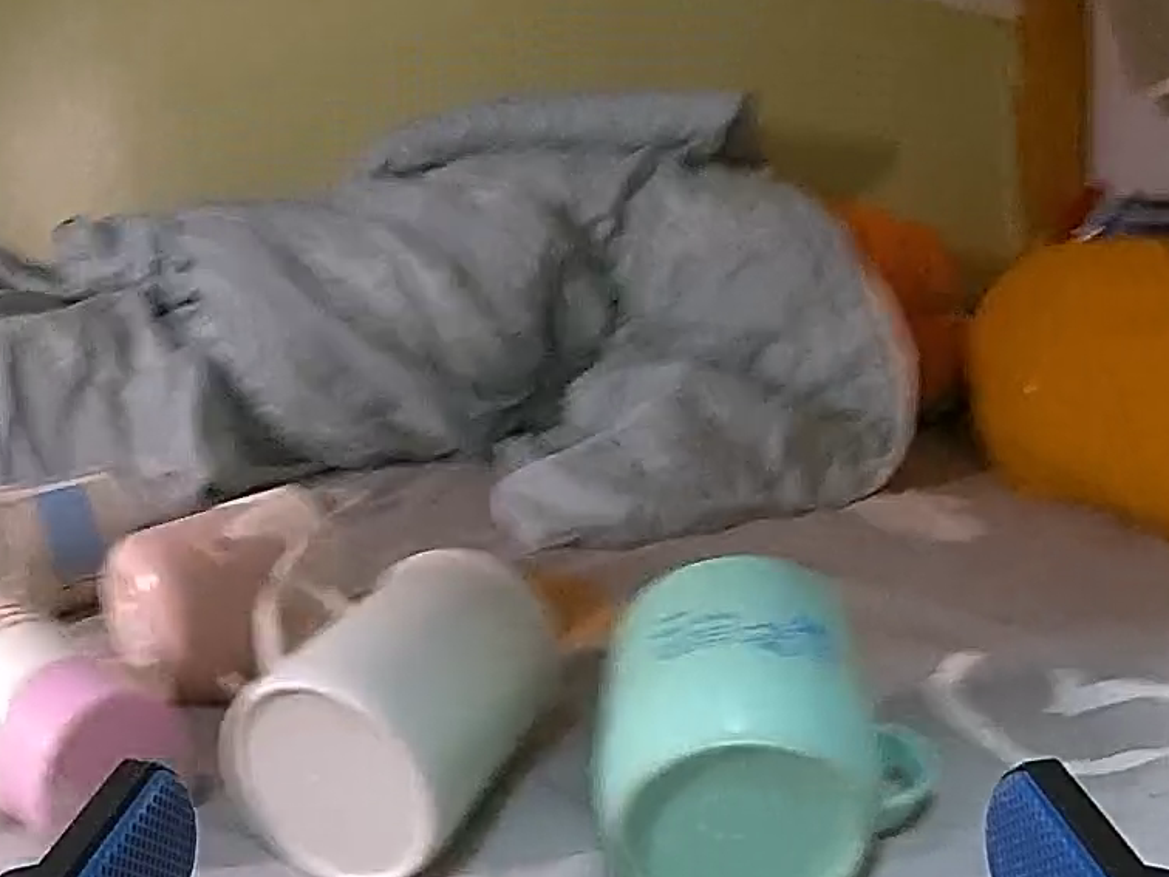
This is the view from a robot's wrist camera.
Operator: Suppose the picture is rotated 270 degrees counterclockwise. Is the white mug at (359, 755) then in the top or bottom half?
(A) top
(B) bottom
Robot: (A)
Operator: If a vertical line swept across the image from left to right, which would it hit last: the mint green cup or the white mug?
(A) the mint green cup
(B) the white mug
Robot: (A)
